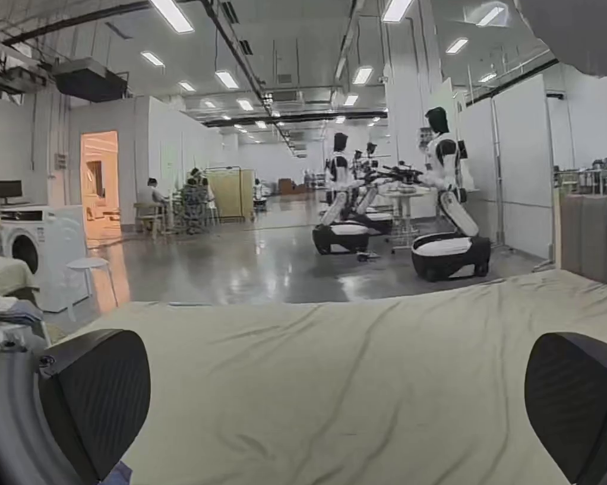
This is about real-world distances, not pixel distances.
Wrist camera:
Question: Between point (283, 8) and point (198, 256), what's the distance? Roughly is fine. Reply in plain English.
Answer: I'd say 5.9 m.

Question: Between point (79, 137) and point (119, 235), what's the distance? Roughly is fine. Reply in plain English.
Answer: I'd say 2.7 m.

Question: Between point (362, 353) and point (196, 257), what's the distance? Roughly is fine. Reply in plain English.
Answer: I'd say 4.3 m.

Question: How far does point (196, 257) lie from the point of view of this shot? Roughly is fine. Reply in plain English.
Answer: Looks like 4.9 m.

